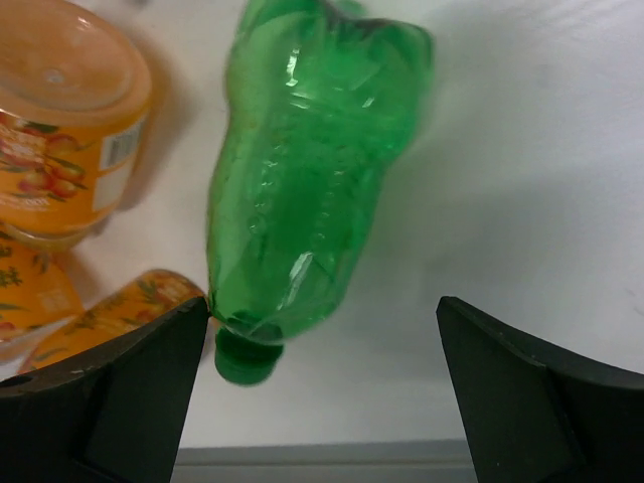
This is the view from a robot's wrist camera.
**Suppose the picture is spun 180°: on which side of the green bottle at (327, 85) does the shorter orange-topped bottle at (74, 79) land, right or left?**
right

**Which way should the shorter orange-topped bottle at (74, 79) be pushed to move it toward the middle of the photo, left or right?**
right

